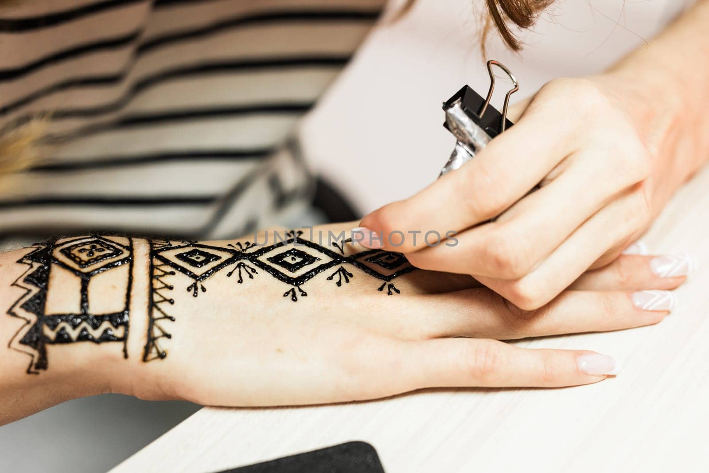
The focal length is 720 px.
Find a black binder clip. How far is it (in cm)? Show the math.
Position in the image: (474, 120)
Opposite edges: (439, 177), (504, 66)
Size in pixels = √((504 − 439)² + (177 − 66)²) = 129 px
Physical size ≈ 4.0 cm
Distance from the camera = focal length × physical size / size in pixels = 720 × 4.0 / 129 = 22.3 cm
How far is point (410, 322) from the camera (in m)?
0.253
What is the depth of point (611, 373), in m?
0.231
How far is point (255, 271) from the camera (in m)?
0.266
